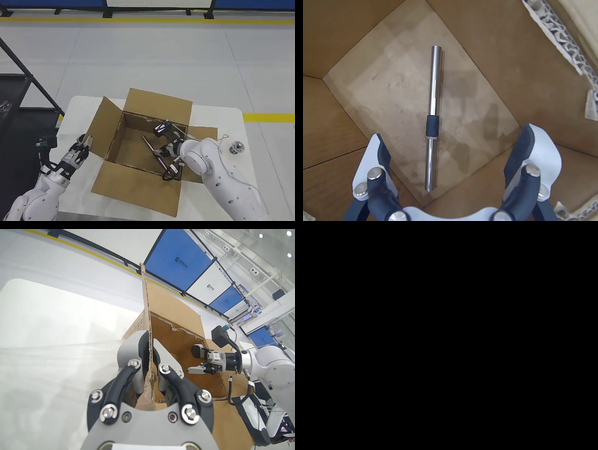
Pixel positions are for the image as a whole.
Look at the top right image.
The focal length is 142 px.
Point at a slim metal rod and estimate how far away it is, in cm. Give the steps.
Pixel: (434, 92)
Edge pixels: (429, 192), (437, 45)
Size in the image = sqrt((437 - 429)^2 + (192 - 45)^2) = 147 px
Actual size: about 23.8 cm
Depth = focal length * actual size / size in the image = 142 * 23.8 / 147 = 23.0 cm
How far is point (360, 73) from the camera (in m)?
0.242
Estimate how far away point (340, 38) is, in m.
0.211
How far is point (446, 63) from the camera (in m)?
0.236
